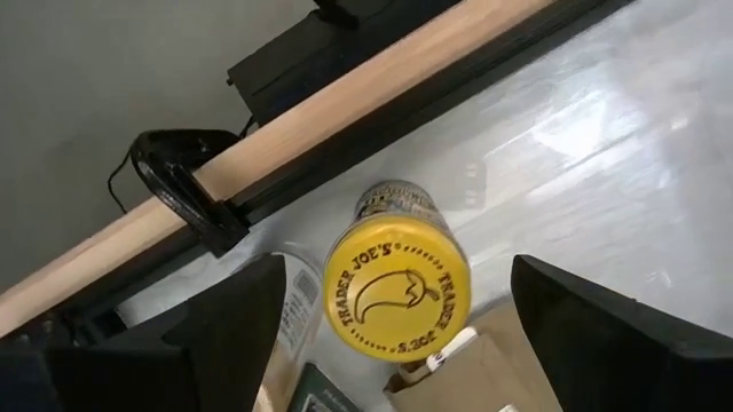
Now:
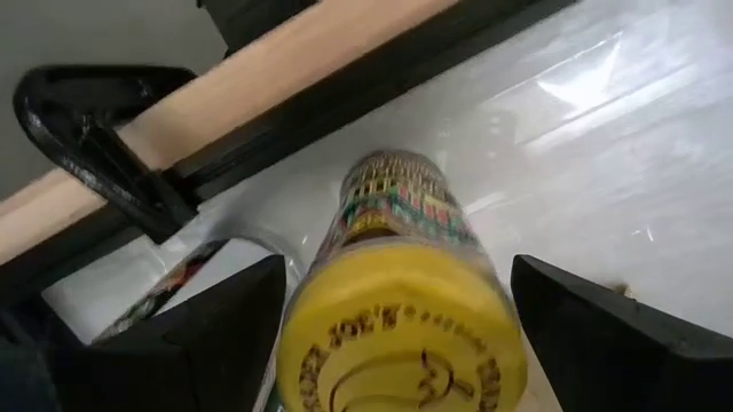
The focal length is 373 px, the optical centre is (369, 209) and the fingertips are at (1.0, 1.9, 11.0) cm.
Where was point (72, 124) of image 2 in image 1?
[164, 169]
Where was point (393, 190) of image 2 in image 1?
[390, 198]
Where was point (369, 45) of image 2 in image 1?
[375, 104]
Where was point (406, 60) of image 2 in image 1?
[400, 114]
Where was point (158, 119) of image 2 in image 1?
[220, 165]
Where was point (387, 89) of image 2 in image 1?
[386, 136]
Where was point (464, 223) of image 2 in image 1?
[440, 221]
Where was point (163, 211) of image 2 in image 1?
[224, 229]
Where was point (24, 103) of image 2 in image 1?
[138, 155]
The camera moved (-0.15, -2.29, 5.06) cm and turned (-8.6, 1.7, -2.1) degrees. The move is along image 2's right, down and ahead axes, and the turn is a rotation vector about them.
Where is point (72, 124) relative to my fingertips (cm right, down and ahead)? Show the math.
Same point in image 1: (164, 169)
Lens distortion: small
Corrected for the turn = (164, 169) rotated by (8.6, -1.7, 2.1) degrees = (146, 102)
Parallax in x = 146 − 72 = 74 px
Pixels from centre = 146 − 369 = -223 px
Depth = (focal length × move right − pixels from centre × move ahead) / parallax = (373 × (-0.15) − (-223) × 5.06) / 74 = (-55.95 − (-1128.38)) / 74 = 1072.43 / 74 = 14.5 cm
Right of the camera ≈ -11.7 cm
Down from the camera ≈ -3.4 cm
From the fingertips = (right, down, depth) − fingertips = (-11.7, -3.4, 14.5) − (1.0, 1.9, 11.0) = (-12.7, -5.3, 3.5) cm
Between the fingers? no
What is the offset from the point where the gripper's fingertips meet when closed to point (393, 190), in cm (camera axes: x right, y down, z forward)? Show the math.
Same point in image 1: (390, 198)
Lens distortion: small
Corrected for the turn = (390, 198) rotated by (8.6, -1.7, 2.1) degrees = (381, 142)
Parallax in y = 142 − 190 = -48 px
Pixels from centre = 142 − 209 = -67 px
Depth = (focal length × move down − pixels from centre × move ahead) / parallax = (373 × (-2.29) − (-67) × 5.06) / (-48) = (-854.17 − (-339.02)) / (-48) = -515.15 / (-48) = 10.7 cm
Right of the camera = (x − centre x) × depth / focal length = (393 − 369) × 10.7 / 373 = 0.7 cm
Down from the camera = (y − centre y) × depth / focal length = (190 − 209) × 10.7 / 373 = -0.5 cm
From the fingertips = (right, down, depth) − fingertips = (0.7, -0.5, 10.7) − (1.0, 1.9, 11.0) = (-0.3, -2.4, -0.3) cm
Between the fingers? no
